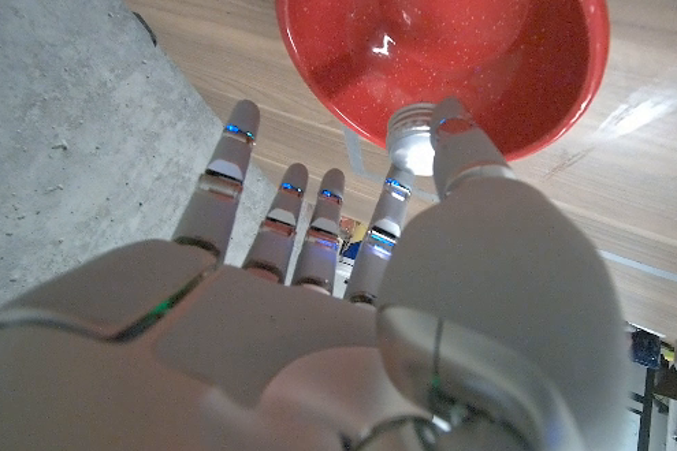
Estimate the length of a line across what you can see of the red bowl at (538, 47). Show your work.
Physical size: about 15.6 cm
Edge pixels: (293, 62), (605, 62)
Size in the image = 605 - 293 = 312 px
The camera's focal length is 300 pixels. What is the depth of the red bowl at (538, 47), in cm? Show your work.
Distance from the camera = focal length * physical size / size in the image = 300 * 15.6 / 312 = 15.0 cm
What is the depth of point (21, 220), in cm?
27.2
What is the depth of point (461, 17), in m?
0.179
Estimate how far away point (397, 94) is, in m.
0.224
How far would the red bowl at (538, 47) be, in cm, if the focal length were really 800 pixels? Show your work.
Distance from the camera = focal length * physical size / size in the image = 800 * 15.6 / 312 = 40.0 cm
